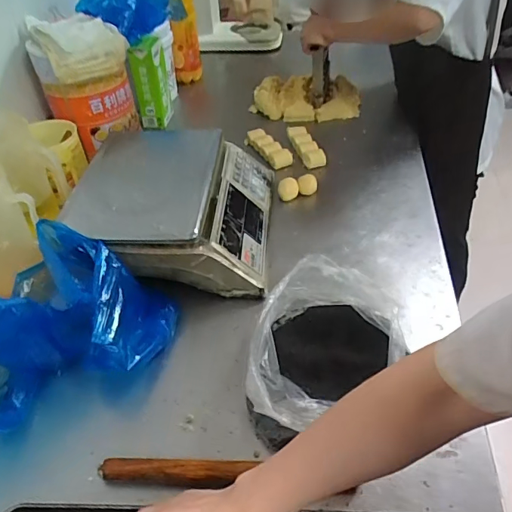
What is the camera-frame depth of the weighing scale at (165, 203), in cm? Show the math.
Edges: (58, 216), (269, 215)
Actual size parallel to the image plane: about 37.6 cm
Size in the image = sqrt((269 - 58)^2 + (216 - 215)^2) = 211 px
Focal length: about 450 px
Depth = focal length * actual size / size in the image = 450 * 37.6 / 211 = 80.2 cm
